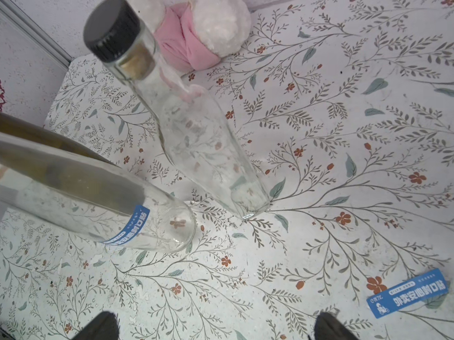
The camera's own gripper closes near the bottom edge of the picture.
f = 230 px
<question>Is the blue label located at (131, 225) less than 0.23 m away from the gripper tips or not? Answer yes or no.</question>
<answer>yes</answer>
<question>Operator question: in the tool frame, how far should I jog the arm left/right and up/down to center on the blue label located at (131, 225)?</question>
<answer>left 0.088 m / down 0.041 m</answer>
